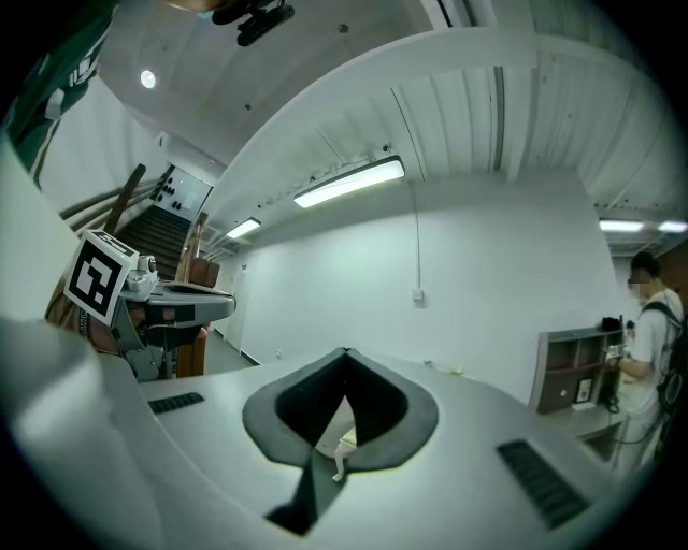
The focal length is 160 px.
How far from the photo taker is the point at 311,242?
2196 mm

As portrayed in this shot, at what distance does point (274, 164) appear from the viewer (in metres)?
1.509

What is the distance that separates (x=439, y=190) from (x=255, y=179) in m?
2.129

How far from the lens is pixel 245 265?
10.604 ft

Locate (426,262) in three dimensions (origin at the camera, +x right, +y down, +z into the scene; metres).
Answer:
(0.694, -0.090, 1.320)

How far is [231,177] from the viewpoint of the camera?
4.941 feet

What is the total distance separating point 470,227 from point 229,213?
350.1cm

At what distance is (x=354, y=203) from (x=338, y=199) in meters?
0.249

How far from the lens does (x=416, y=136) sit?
3.510 ft

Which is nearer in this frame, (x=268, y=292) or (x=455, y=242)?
(x=455, y=242)

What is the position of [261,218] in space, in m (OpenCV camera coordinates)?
(-1.509, -0.977, 2.647)

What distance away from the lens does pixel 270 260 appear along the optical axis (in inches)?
105.47

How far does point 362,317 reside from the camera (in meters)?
1.508

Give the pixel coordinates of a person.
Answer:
(644,322)

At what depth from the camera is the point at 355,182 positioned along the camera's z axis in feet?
4.203

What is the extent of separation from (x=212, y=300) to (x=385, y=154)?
5.600ft

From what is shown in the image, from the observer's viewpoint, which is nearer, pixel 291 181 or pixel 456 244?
pixel 456 244

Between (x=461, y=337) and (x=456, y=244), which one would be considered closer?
(x=461, y=337)
